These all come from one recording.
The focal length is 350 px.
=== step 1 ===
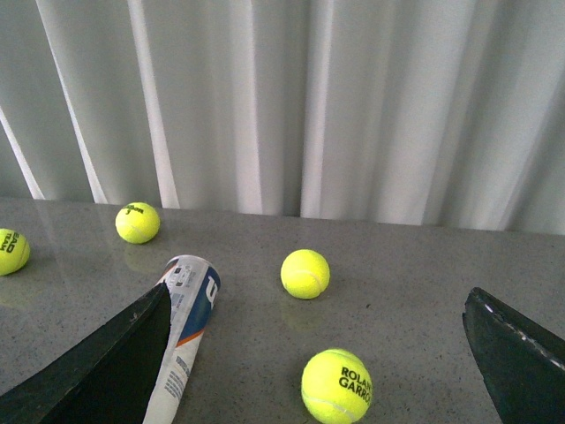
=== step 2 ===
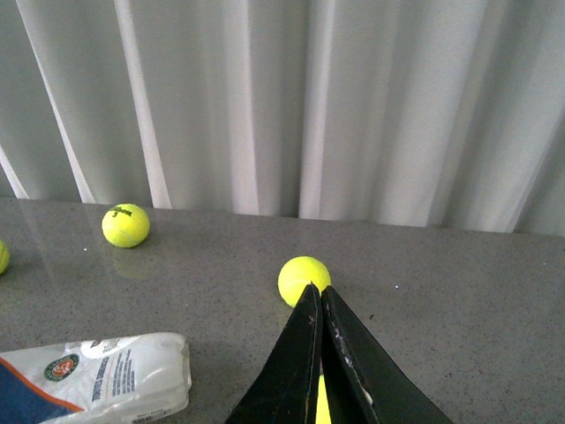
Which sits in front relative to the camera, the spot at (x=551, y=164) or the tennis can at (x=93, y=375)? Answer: tennis can at (x=93, y=375)
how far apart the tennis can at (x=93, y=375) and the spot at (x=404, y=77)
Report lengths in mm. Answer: 533
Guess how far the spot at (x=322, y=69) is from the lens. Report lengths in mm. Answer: 494
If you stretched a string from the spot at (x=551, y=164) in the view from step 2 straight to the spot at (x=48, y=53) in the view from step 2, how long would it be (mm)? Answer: 800
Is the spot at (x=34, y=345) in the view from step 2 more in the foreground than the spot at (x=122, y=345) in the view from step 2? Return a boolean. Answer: False
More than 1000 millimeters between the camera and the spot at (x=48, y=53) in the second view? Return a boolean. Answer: False
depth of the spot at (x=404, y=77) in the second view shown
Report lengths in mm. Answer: 519
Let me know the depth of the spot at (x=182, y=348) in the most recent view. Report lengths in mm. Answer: 343
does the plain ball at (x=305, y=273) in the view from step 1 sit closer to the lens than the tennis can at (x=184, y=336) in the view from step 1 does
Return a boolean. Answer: False
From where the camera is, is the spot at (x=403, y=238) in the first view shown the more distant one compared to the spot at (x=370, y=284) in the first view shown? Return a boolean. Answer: True
